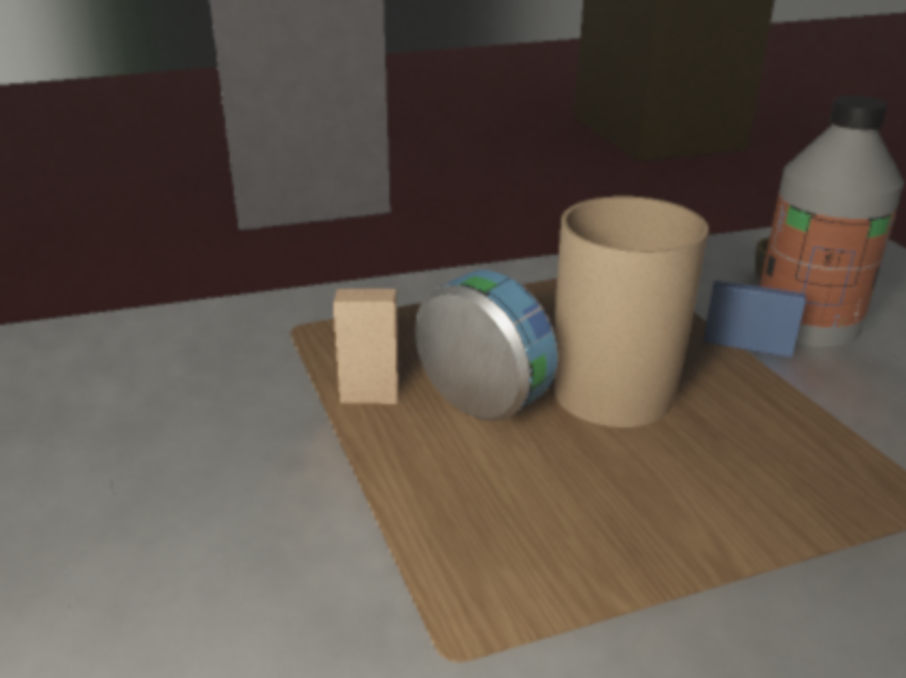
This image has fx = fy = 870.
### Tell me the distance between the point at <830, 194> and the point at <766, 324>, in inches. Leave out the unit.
3.5

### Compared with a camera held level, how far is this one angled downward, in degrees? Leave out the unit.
30

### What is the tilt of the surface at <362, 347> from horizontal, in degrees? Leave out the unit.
90

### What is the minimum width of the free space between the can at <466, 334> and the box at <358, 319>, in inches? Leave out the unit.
0.4

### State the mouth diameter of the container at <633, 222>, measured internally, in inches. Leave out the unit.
2.9

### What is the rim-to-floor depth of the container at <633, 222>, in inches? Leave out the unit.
4.2

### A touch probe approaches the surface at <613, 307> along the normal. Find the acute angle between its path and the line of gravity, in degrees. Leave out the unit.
89

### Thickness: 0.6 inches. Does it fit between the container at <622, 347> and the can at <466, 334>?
no

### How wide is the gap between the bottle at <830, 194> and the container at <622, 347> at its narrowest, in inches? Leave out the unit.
4.1

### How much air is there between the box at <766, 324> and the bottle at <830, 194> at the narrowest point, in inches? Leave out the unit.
0.6

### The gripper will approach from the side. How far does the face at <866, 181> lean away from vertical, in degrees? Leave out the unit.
36

